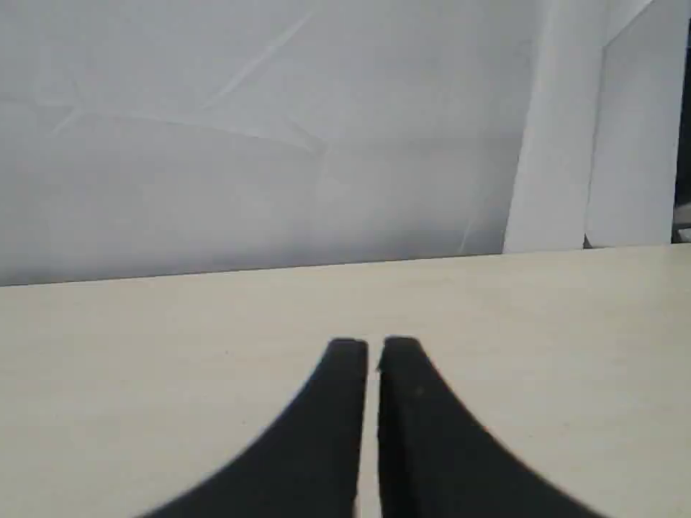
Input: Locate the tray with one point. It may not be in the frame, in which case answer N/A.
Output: N/A
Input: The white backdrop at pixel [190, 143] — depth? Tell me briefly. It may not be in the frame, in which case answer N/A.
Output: 70.6 cm or so.
